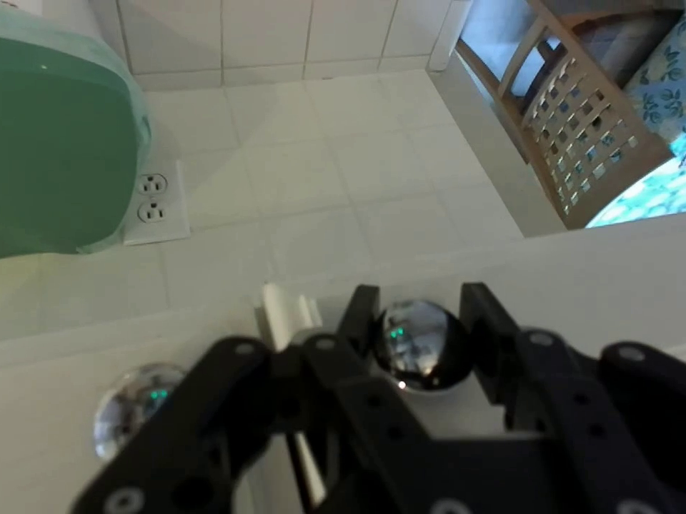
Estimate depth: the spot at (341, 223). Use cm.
58.6 cm
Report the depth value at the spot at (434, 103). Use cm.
72.4 cm
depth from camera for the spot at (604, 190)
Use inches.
53.0 in
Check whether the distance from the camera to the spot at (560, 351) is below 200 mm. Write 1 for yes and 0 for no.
1
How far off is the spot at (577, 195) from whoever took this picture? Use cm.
143.5 cm
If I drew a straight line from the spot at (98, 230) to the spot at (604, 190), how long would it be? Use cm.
124.3 cm
